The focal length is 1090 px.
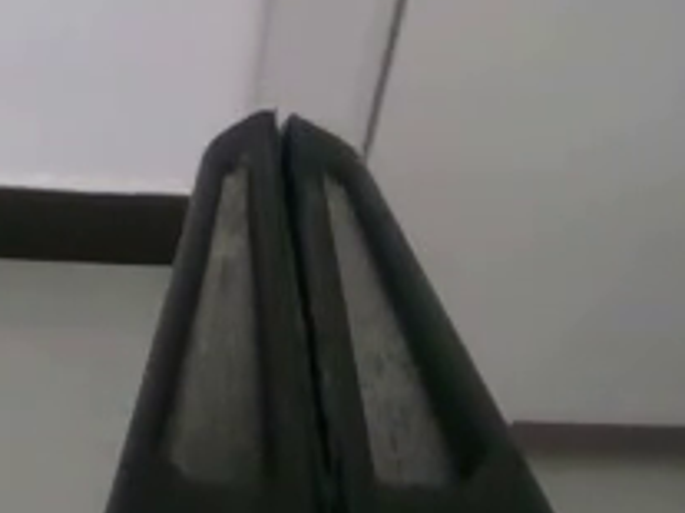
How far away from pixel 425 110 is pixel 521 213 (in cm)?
7.6

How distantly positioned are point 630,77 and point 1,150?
16.04 inches

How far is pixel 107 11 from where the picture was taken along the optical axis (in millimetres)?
624

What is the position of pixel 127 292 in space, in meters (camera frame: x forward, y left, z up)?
(0.718, 0.148, -0.024)

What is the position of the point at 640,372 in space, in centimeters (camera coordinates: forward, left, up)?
(57.2, -14.7, -5.7)

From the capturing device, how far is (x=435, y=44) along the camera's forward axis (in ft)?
1.347

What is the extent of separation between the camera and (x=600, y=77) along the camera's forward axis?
0.436m

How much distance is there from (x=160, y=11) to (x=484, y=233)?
26.3 centimetres

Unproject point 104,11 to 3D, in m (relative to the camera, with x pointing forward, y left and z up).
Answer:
(0.624, 0.144, 0.147)

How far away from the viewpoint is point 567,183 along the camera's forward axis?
1.549ft

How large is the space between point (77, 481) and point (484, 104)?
1.133 feet

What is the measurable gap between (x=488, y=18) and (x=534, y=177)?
0.280 ft

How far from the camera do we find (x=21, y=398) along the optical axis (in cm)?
65.3

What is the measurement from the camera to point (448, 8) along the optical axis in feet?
1.314

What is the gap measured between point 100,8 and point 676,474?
0.462 meters

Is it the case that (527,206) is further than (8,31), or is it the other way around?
(8,31)

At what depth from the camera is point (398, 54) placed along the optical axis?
410 mm

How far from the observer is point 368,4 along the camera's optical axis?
399 millimetres

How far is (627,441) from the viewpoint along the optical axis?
71.8 centimetres
